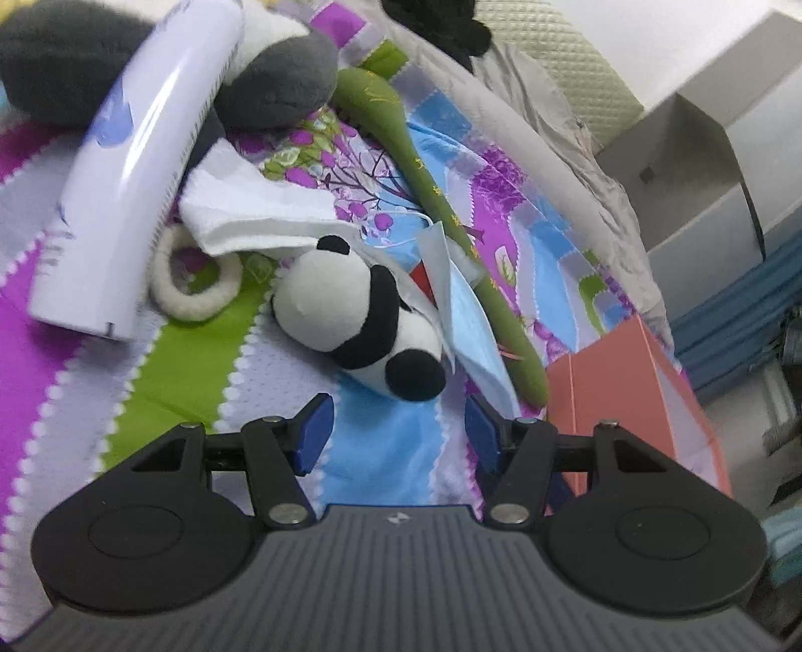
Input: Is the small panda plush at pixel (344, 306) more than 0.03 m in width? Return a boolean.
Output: True
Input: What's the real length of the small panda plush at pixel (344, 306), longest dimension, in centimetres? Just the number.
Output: 10.1
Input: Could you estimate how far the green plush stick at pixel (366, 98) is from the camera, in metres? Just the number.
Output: 0.379
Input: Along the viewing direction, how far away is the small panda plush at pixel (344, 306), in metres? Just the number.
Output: 0.197
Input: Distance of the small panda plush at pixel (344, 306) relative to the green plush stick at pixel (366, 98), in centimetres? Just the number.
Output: 30.5
